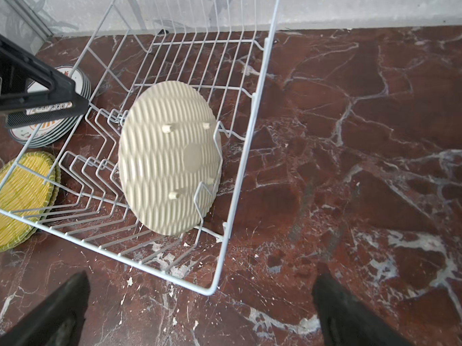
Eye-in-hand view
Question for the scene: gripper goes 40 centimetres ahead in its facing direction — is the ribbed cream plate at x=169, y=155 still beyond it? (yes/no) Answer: No
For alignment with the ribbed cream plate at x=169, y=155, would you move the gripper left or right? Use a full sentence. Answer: Aligning the TCP with the ribbed cream plate at x=169, y=155 requires a shift to the left.
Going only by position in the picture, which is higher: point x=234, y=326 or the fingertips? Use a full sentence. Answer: In the picture, the fingertips appear higher than point x=234, y=326.
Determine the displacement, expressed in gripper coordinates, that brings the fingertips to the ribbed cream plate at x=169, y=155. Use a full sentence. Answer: Move the gripper 3.5 centimetres left, 2.7 centimetres down and 16.2 centimetres forward.
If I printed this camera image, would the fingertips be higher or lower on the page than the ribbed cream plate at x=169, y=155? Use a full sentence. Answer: In the camera image, the fingertips appear lower than the ribbed cream plate at x=169, y=155.
